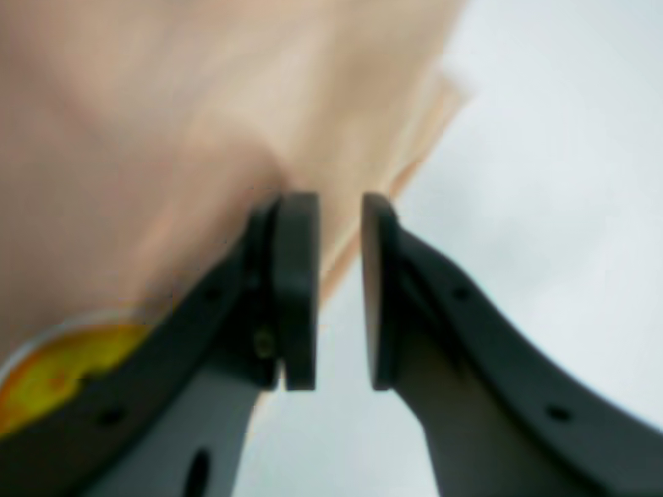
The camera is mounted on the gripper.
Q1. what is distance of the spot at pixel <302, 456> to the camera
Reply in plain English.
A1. Relative to the camera, the spot at pixel <302, 456> sits at a depth of 19.4cm.

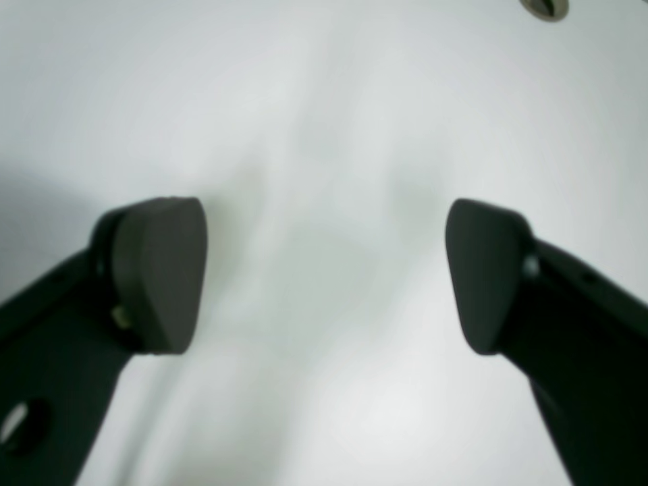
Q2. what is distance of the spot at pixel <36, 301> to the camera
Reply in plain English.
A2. Relative to the camera, the spot at pixel <36, 301> sits at a depth of 6.2cm.

